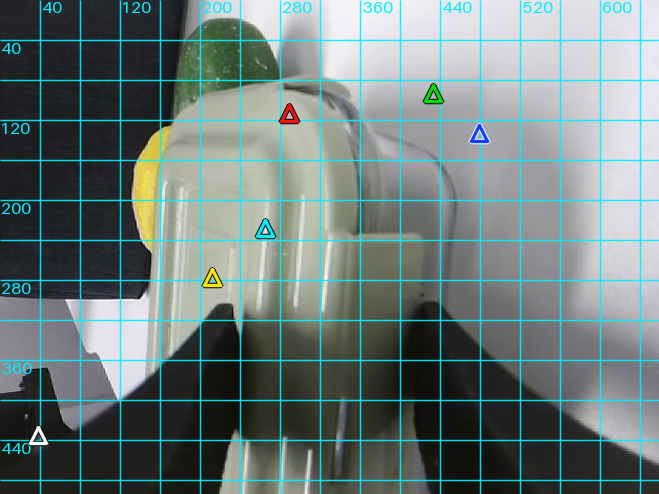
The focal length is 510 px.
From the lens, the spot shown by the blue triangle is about 13.7 centimetres away.
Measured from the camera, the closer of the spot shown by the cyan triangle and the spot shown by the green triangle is the spot shown by the cyan triangle.
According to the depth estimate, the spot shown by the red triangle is 10.3 centimetres from the camera.
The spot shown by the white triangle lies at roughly 61.4 centimetres from the camera.
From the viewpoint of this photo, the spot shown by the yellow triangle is 12.8 centimetres away.
